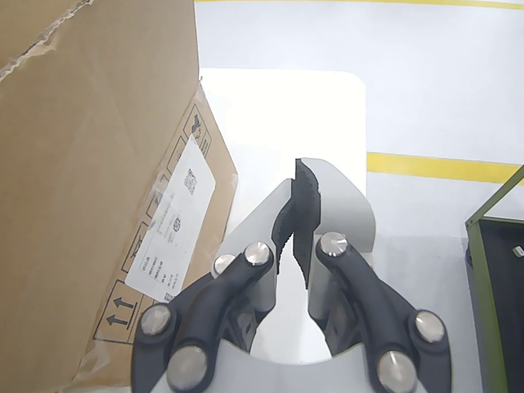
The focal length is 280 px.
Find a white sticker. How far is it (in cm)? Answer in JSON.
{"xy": [162, 257], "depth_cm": 21.4}
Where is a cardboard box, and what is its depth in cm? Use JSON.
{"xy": [80, 100], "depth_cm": 10.4}
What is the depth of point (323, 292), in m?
0.085
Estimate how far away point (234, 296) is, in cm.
7.6
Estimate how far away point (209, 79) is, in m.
0.504
